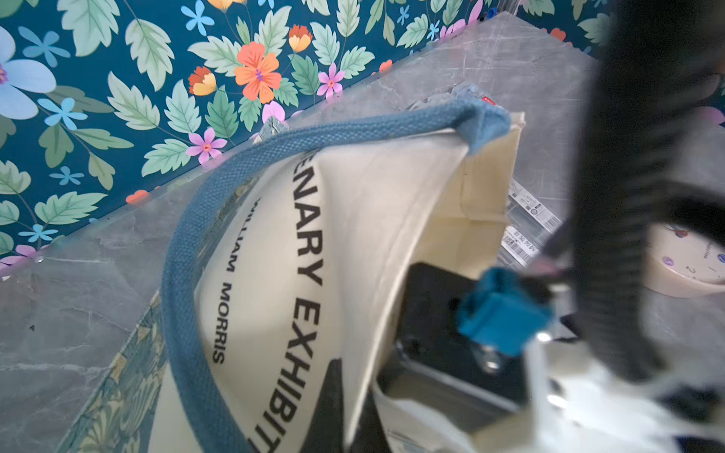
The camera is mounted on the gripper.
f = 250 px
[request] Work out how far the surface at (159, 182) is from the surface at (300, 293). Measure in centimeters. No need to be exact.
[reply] The 3D distance between the surface at (159, 182) and the surface at (300, 293) comes to 42 cm.
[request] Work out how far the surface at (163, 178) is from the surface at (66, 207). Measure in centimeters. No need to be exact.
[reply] The 3D distance between the surface at (163, 178) and the surface at (66, 207) comes to 12 cm.
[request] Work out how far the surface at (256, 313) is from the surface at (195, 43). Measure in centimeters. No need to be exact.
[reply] The 3D distance between the surface at (256, 313) and the surface at (195, 43) comes to 36 cm.
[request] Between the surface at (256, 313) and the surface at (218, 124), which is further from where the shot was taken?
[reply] Depth comparison of the surface at (218, 124) and the surface at (256, 313): the farther is the surface at (218, 124).
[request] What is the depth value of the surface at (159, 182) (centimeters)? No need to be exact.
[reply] The estimated depth of the surface at (159, 182) from the camera is 41 cm.
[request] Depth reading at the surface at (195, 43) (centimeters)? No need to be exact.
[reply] From where the picture was taken, the surface at (195, 43) is about 32 cm away.
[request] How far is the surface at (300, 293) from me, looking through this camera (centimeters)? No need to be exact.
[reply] The picture puts the surface at (300, 293) at a depth of 11 cm.
